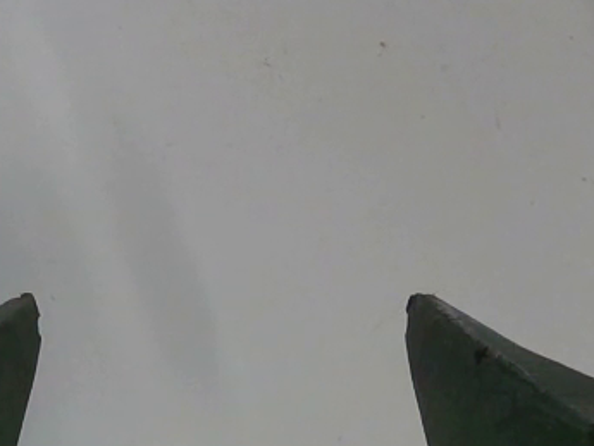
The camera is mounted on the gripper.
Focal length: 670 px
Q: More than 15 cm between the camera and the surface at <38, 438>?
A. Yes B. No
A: A
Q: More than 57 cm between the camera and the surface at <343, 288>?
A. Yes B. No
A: B
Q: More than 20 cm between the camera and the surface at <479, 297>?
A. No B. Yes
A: B
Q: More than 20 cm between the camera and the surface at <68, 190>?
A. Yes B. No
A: A
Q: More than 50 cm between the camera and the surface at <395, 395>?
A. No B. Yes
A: A
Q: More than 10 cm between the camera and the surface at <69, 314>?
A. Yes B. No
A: A
